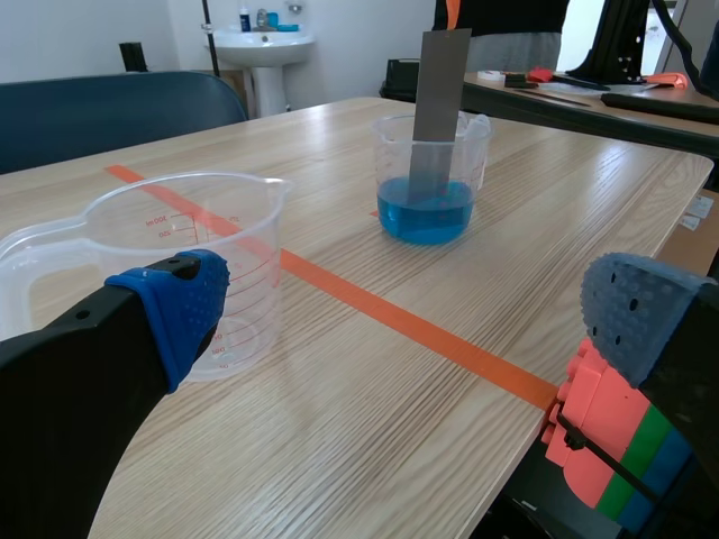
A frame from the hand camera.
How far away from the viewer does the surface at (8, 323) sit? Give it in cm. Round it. 18 cm
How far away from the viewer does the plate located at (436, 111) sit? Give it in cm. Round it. 32 cm
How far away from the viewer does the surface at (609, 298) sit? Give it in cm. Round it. 10 cm
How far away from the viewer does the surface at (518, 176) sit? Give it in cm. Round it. 50 cm
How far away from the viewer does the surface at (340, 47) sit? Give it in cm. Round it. 251 cm
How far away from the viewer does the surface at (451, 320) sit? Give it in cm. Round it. 28 cm
